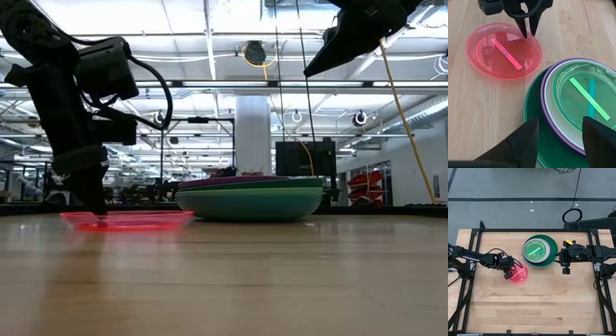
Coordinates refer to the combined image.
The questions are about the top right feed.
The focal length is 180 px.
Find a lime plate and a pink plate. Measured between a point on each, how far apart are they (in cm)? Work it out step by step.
Lime plate: pixel (591, 97), depth: about 32.3 cm
Pink plate: pixel (504, 50), depth: about 38.5 cm
Gap across the image: about 19.7 cm
Depth gap = 38.5 - 32.3 = 6.2 cm
Total distance = sqrt(gap across the image^2 + depth gap^2) = sqrt(19.7^2 + 6.2^2) = 20.7 cm
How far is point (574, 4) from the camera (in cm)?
53.4
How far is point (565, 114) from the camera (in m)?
0.278
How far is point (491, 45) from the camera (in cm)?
38.2
